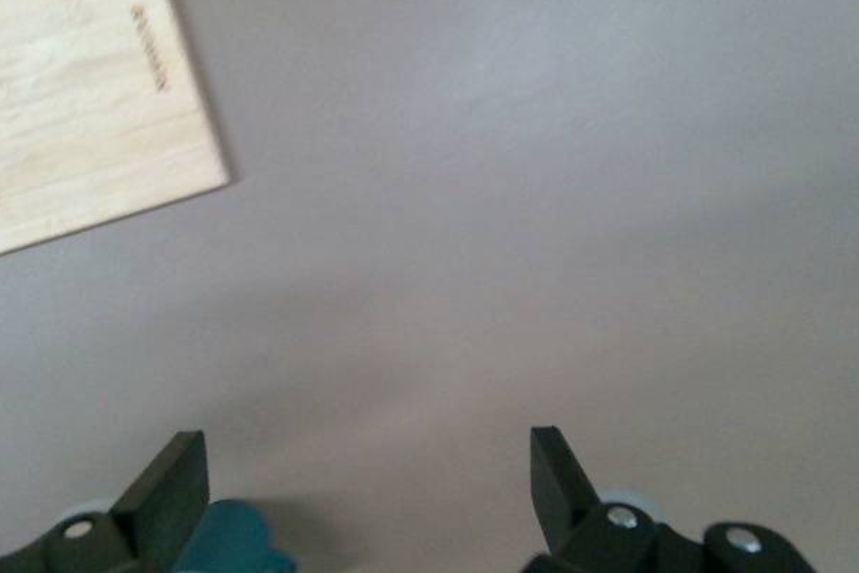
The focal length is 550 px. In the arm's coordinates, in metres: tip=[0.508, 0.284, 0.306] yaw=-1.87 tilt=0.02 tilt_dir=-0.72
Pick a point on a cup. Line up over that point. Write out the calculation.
Cup: at (233, 539)
Where the gripper would land: (388, 267)
Offset right in the image: about -0.130 m
Offset up in the image: about -0.218 m
Image right, in the arm's axes = (cos(yaw), sin(yaw)) = (cos(-1.87), sin(-1.87)) = (-0.295, -0.956)
Image up, in the arm's axes = (-sin(yaw), cos(yaw)) = (0.956, -0.295)
Move = offset right * image right + offset up * image up = -0.130 * (-0.295, -0.956) + (-0.218) * (0.956, -0.295) = (-0.170, 0.189) m
New position = tip + move = (0.508, 0.284) + (-0.170, 0.189) = (0.338, 0.473) m
Distance to move = sqrt((-0.170)^2 + 0.189^2) = 0.254 m
Lined up already (within 0.02 m)? 0.254 >= 0.02, so no
